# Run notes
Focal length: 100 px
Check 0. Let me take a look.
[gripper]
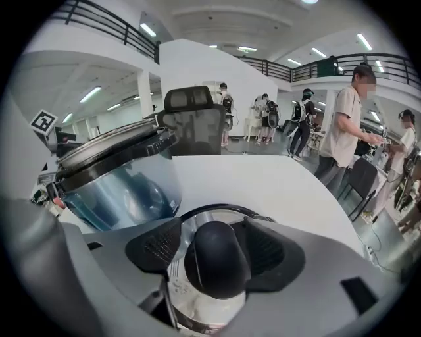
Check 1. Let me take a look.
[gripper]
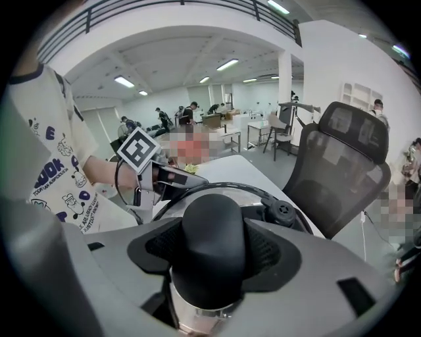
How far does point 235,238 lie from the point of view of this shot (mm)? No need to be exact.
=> Approximately 81 millimeters
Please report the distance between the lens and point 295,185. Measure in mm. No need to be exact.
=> Approximately 512 millimeters
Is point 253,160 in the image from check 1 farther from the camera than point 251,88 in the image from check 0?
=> No
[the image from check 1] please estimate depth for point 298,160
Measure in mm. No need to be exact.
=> Approximately 479 millimeters
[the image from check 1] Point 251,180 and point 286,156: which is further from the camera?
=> Point 286,156
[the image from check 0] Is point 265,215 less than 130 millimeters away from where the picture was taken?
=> No
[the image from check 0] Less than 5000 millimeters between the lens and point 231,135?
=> Yes
